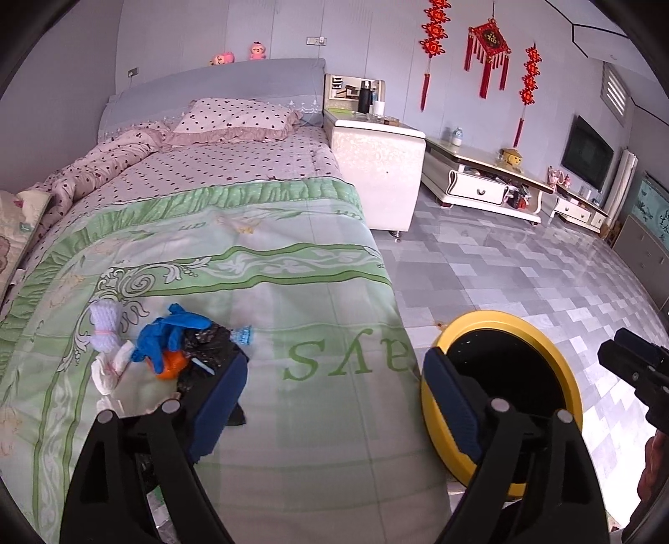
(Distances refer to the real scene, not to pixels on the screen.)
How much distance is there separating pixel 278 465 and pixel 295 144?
4.094 ft

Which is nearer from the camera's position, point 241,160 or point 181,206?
point 181,206

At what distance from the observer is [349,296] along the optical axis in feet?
1.194

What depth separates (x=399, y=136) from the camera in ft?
3.412

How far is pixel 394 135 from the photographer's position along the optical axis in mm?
1036

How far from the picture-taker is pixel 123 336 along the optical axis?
0.284m

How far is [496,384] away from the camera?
34.2 cm

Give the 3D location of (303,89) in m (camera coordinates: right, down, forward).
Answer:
(-0.221, -1.408, 1.446)

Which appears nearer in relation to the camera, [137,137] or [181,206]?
[181,206]

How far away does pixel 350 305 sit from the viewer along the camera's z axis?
0.352 metres

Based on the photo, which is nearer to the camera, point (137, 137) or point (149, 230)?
point (149, 230)

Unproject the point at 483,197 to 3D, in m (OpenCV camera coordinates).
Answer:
(1.228, -0.721, 1.776)

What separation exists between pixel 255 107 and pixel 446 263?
1476 mm

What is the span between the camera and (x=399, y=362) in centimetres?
29.5

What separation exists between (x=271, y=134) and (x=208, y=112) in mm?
509

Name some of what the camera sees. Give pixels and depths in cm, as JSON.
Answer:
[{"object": "bin", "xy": [502, 318], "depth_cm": 33.2}, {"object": "white nightstand", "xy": [376, 168], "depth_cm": 112.0}, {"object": "blue glove", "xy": [167, 335], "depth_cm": 24.0}, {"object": "black bag", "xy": [209, 347], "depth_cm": 24.6}]

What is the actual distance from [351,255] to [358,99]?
1778 mm

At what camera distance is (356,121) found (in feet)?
3.315
